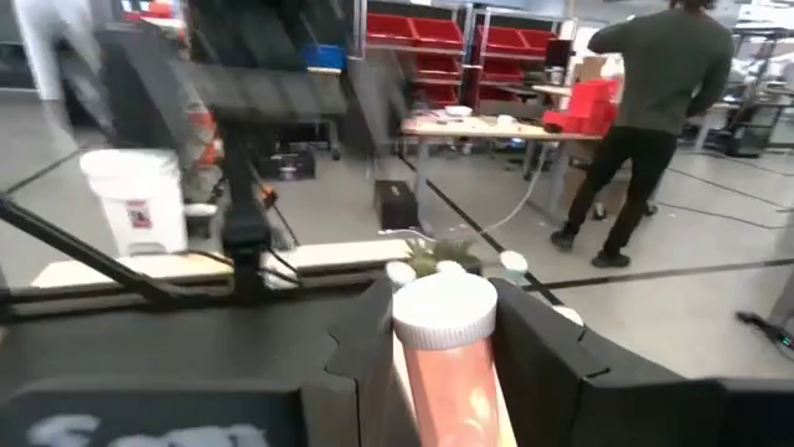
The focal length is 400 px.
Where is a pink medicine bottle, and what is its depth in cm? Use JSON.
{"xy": [443, 354], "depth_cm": 8.8}
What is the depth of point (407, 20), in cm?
424.4
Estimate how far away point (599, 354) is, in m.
0.064
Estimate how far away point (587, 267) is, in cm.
267.5
